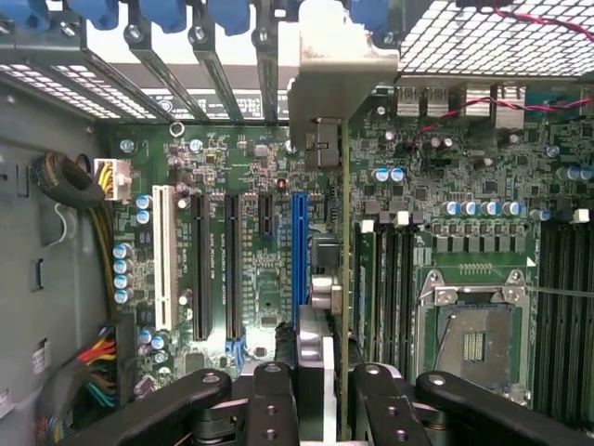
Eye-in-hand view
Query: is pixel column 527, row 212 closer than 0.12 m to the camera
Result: No.
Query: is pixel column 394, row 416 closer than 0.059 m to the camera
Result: No.
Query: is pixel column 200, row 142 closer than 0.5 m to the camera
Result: Yes.
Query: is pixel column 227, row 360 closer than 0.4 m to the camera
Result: Yes.
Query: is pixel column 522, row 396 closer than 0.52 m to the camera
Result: Yes.
